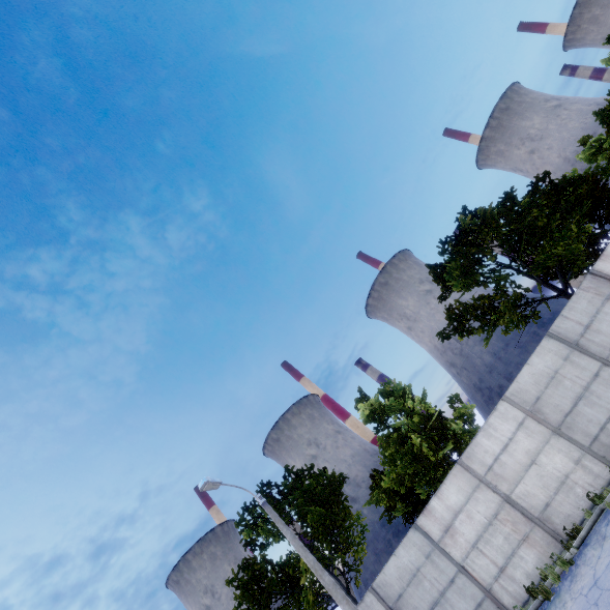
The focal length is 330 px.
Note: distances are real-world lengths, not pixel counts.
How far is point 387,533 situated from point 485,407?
120 feet

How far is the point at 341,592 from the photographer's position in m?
11.4

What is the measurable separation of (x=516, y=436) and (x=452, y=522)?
3871 mm

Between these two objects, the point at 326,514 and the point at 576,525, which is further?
the point at 326,514

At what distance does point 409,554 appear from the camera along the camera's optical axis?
12.0 m

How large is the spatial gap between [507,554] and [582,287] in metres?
9.83

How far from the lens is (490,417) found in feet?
39.8

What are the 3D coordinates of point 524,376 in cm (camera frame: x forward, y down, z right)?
(1204, 266, 817)

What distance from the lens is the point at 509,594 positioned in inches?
412

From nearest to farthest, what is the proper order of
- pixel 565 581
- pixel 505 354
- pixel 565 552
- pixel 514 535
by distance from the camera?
pixel 565 581 < pixel 565 552 < pixel 514 535 < pixel 505 354

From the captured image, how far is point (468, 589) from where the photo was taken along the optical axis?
10.9 meters

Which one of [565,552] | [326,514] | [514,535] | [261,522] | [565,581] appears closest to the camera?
[565,581]

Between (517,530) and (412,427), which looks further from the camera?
(412,427)

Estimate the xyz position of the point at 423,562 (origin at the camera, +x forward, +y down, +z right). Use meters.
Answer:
(11.72, 9.34, 4.30)

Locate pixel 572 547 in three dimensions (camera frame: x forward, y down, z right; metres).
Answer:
(9.54, 7.23, 7.98)

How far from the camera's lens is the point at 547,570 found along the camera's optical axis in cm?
953

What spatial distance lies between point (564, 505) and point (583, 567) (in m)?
2.09

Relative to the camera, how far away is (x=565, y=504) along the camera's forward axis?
10501 mm

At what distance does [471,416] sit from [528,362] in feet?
13.7

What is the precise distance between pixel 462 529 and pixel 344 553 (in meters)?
7.30

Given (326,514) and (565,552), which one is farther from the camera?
(326,514)

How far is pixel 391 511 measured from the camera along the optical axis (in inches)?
654

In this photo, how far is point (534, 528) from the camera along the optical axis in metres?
10.7
